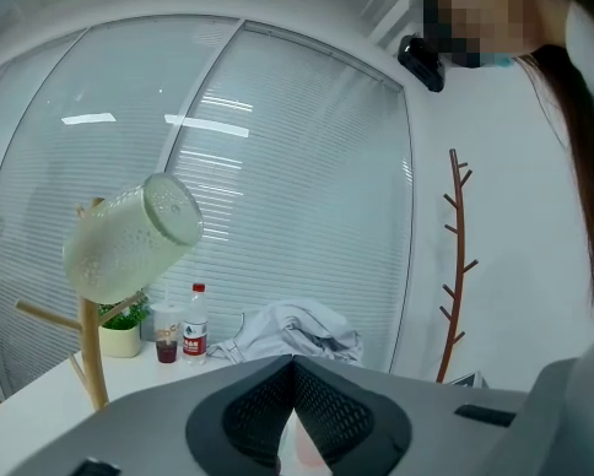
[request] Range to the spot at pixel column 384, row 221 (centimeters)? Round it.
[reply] The spot at pixel column 384, row 221 sits about 79 cm away.
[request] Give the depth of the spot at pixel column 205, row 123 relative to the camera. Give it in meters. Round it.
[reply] Maybe 0.60 m.
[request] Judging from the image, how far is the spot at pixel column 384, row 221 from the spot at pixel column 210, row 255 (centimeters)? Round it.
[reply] Close to 72 cm.
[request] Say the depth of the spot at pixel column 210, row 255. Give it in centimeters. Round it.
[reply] Approximately 56 cm.
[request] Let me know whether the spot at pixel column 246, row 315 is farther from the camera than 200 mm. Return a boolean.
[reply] true
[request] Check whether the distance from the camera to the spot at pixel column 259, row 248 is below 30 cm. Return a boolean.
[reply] false
